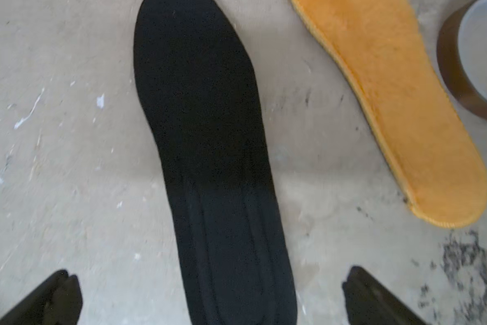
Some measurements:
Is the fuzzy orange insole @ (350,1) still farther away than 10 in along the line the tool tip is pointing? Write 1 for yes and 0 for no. 0
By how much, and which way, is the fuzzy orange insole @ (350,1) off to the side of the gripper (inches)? 4.0 in right
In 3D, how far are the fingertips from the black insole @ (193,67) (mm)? about 128 mm
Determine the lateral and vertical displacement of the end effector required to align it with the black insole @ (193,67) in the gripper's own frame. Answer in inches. 0.4 in left and 1.5 in up
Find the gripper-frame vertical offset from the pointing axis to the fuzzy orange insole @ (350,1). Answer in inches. 2.9 in up
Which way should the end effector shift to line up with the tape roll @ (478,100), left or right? right
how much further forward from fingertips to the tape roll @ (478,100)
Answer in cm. about 11.6 cm
